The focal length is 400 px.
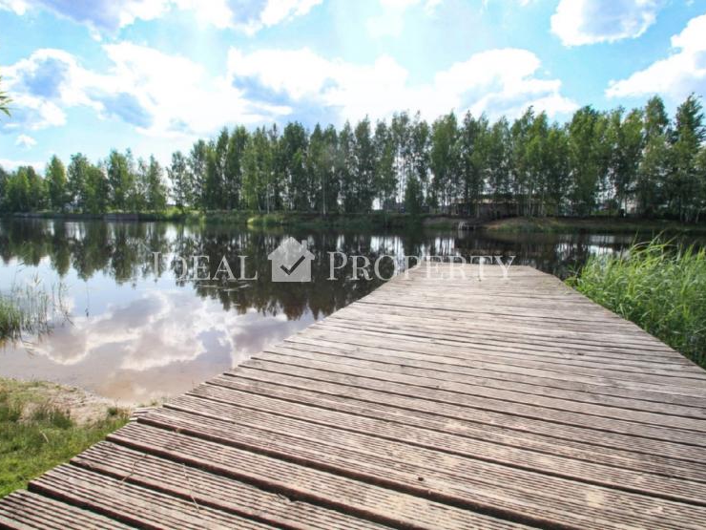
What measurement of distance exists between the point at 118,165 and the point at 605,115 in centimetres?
7266

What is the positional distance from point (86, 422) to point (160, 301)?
747 centimetres

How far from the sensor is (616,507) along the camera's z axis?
6.00 ft

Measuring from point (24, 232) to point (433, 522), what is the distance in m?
45.1

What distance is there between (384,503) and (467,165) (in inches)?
2063

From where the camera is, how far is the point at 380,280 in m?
14.8

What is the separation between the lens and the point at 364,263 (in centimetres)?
1895

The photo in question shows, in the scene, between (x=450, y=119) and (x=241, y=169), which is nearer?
(x=450, y=119)

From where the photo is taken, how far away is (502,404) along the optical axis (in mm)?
2830

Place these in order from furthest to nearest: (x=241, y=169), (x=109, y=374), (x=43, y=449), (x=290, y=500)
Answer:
1. (x=241, y=169)
2. (x=109, y=374)
3. (x=43, y=449)
4. (x=290, y=500)

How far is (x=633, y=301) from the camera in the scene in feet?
22.8

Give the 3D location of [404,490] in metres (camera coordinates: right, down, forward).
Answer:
(0.24, 1.04, 1.87)

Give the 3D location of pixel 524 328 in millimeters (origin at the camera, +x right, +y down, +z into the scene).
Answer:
(2065, 762, 4991)

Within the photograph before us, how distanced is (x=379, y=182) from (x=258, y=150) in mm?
18808

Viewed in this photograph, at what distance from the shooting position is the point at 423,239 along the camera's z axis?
33.8m

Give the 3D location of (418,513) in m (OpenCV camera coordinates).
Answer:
(0.28, 1.06, 1.73)

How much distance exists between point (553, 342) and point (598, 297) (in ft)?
13.3

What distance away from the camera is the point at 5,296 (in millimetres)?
10072

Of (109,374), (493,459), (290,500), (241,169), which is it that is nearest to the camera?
(290,500)

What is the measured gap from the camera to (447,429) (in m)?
2.46

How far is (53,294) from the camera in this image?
35.1 ft

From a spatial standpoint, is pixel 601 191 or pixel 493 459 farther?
pixel 601 191

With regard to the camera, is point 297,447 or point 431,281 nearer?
point 297,447
